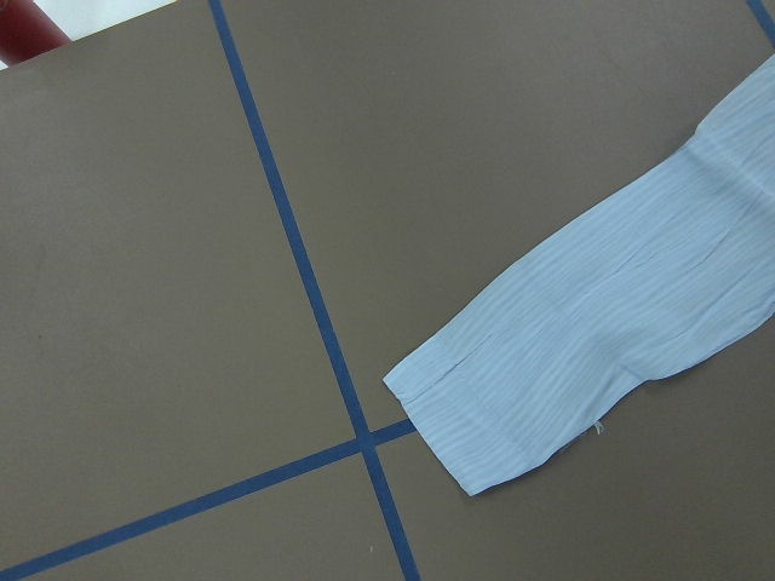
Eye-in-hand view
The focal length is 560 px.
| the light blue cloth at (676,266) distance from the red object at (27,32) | 59.2 cm |
